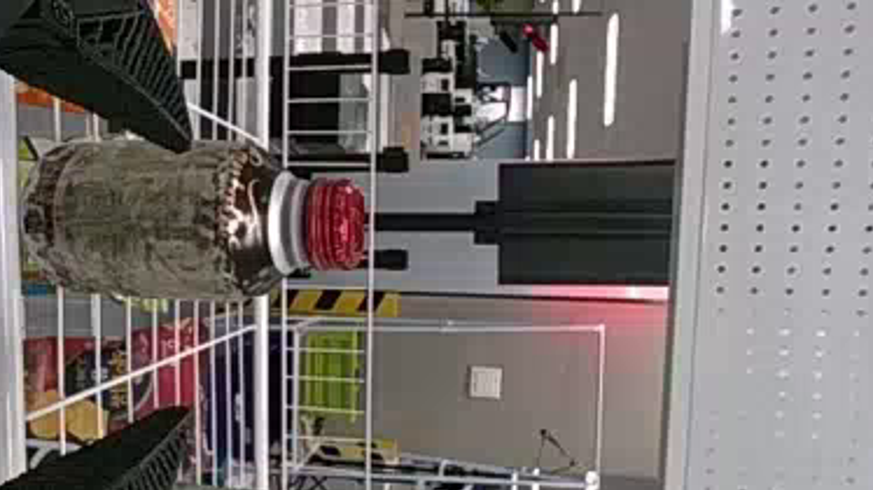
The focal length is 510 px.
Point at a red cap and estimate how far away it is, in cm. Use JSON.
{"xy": [334, 215], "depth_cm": 19.6}
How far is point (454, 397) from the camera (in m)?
2.074
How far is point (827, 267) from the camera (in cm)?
37.7
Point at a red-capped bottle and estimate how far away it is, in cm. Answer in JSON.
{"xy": [152, 222], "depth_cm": 18.5}
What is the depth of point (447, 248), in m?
2.017
